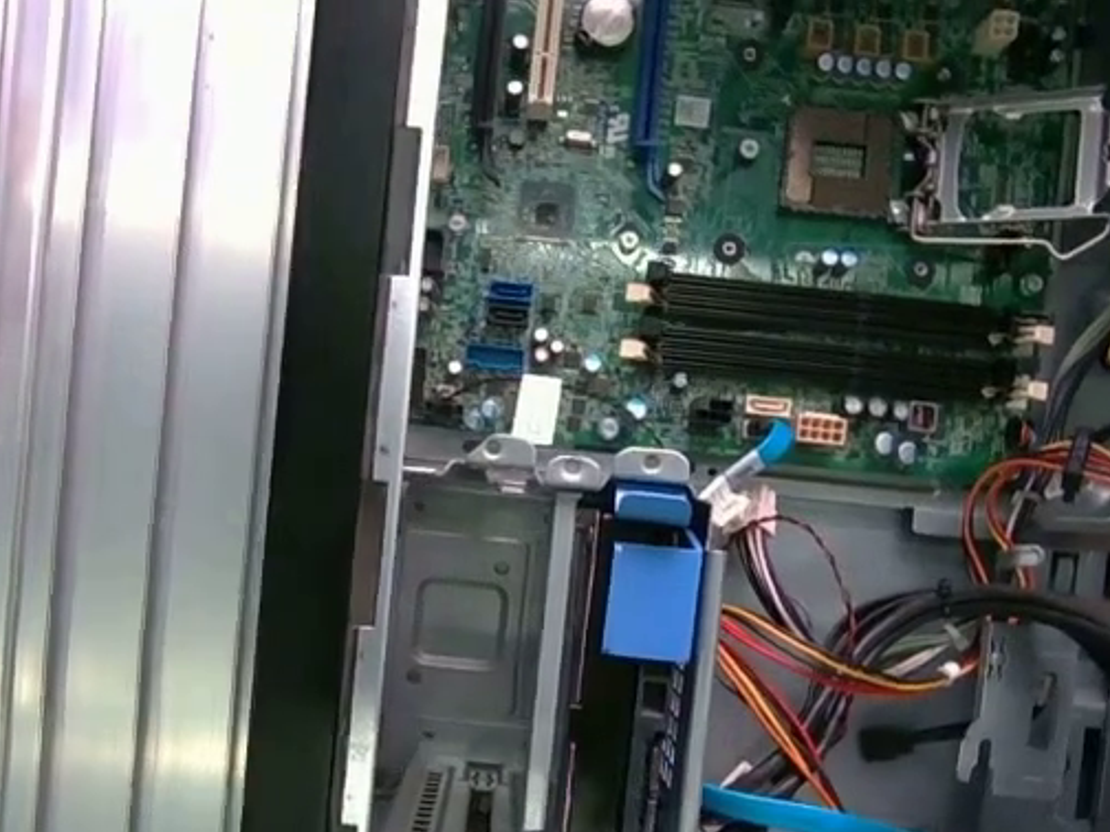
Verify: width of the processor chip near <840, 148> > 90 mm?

Nope

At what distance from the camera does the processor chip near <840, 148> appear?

334 mm

